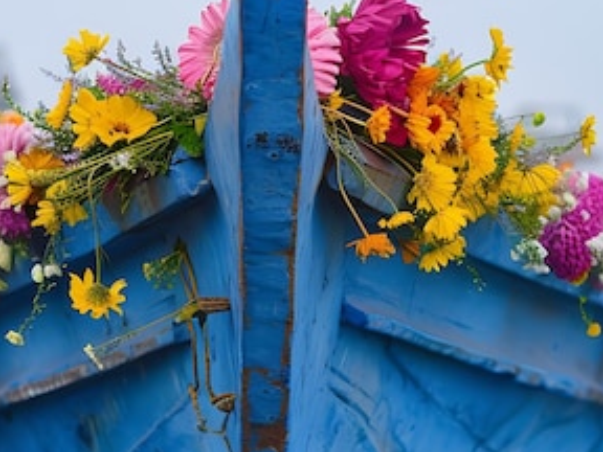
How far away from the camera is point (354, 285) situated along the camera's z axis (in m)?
4.27

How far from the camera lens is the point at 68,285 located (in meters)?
4.58

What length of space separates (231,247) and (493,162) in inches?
29.7

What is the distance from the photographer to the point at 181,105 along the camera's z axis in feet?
13.5

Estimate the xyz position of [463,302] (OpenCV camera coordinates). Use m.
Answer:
(0.42, 0.20, 4.71)

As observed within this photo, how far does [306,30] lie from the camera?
369 cm

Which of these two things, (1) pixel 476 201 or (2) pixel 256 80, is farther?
(1) pixel 476 201

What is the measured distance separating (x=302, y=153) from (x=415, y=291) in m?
0.91

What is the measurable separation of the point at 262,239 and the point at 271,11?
1.57 feet

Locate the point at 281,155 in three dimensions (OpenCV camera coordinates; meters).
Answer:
(-0.04, -0.14, 3.69)

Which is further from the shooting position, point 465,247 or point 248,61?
point 465,247

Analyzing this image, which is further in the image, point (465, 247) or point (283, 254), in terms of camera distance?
point (465, 247)

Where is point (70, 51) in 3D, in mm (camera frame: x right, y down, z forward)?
(-531, -401, 4209)

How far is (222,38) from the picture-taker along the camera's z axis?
3.99 m

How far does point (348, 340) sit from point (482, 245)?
1.70 ft

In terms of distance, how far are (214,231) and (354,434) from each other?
715 mm

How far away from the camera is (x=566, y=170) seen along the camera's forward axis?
4950 mm

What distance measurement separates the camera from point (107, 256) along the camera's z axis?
172 inches

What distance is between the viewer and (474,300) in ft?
15.6

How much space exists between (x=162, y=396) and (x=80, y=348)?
1.06 ft

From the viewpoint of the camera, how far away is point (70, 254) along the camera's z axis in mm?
4393
